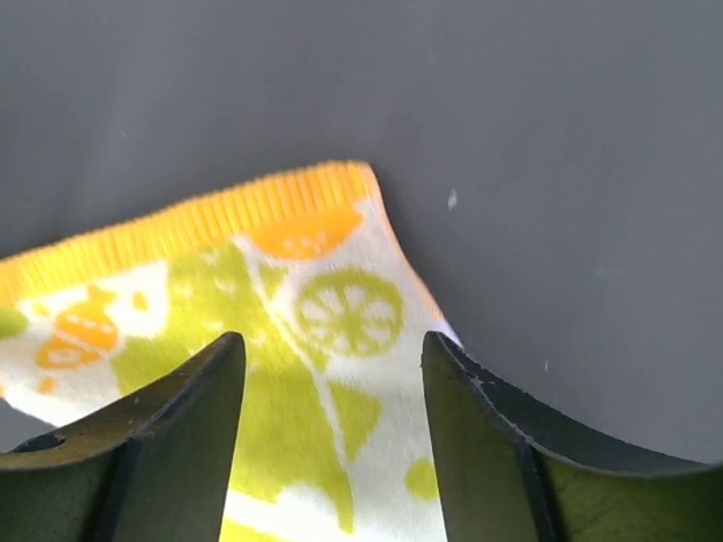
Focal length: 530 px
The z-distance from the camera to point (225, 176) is 22.1 centimeters.
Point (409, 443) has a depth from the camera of 20.4 centimeters.
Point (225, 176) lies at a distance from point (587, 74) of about 15.3 centimeters.
